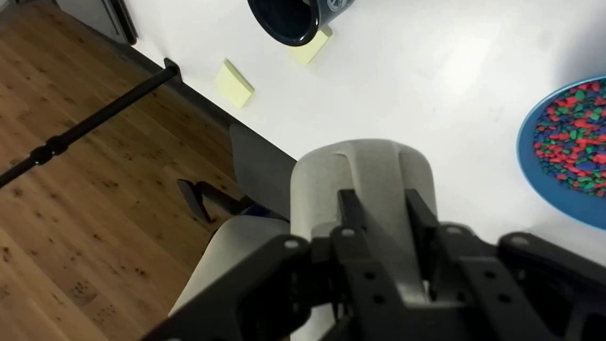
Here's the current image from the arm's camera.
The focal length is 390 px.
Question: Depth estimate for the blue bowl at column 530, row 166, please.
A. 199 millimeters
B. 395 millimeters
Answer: B. 395 millimeters

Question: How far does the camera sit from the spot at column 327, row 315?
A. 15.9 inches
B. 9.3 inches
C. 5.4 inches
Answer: C. 5.4 inches

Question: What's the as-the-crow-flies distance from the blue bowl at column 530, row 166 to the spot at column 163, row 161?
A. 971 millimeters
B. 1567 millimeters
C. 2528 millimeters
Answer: C. 2528 millimeters

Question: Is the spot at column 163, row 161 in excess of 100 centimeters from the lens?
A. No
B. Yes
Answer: B. Yes

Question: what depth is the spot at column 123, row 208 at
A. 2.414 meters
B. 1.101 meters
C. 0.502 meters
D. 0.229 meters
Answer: A. 2.414 meters

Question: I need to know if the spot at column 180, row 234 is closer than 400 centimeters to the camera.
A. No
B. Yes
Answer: B. Yes

